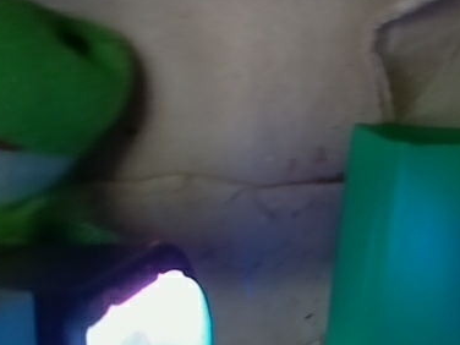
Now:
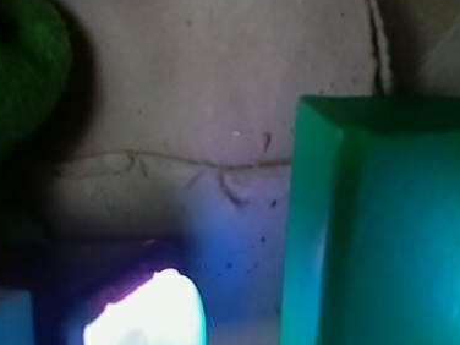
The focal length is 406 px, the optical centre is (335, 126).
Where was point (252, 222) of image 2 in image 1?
[279, 229]
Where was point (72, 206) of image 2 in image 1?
[136, 217]
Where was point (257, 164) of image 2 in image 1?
[284, 183]
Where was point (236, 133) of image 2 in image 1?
[270, 160]
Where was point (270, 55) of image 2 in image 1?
[297, 100]
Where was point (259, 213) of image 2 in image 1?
[284, 222]
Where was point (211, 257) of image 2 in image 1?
[245, 259]
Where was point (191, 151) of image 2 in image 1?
[234, 173]
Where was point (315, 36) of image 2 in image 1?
[330, 86]
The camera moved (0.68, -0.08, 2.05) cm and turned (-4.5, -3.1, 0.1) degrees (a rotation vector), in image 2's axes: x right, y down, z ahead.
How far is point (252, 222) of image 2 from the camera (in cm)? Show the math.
Same point in image 1: (279, 229)
Lens distortion: small
With the camera's turn undone = (279, 229) rotated by (4.5, 3.1, -0.1) degrees = (302, 195)
Shift in x = 302 - 252 = 50 px
Pixels from centre = 302 - 335 = -33 px
Depth = (focal length * move right - pixels from centre * move ahead) / shift = (406 * 0.68 - (-33) * 2.05) / 50 = (276.08 - (-67.65)) / 50 = 343.73 / 50 = 6.9 cm
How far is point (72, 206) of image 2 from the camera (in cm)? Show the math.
Same point in image 1: (136, 217)
Lens distortion: too large to triangulate
Estimated depth ~ 6.4 cm
